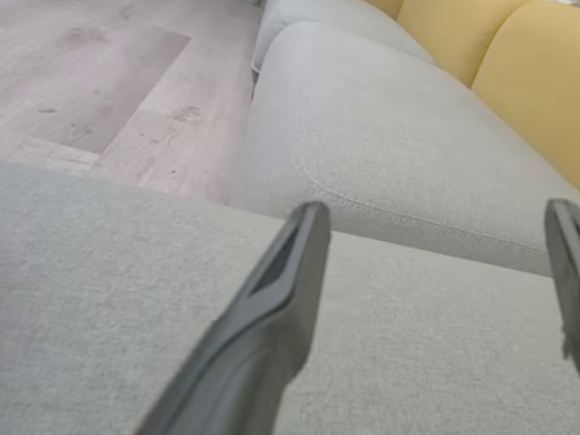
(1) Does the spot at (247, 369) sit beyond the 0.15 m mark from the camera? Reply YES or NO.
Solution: NO.
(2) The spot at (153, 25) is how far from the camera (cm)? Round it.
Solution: 224 cm.
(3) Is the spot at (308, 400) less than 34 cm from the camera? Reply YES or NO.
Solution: YES.
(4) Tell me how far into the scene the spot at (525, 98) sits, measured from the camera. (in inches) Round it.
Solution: 50 in.
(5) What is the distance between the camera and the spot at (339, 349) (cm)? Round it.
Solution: 30 cm.
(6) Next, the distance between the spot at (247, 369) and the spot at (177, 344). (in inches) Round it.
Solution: 8 in.
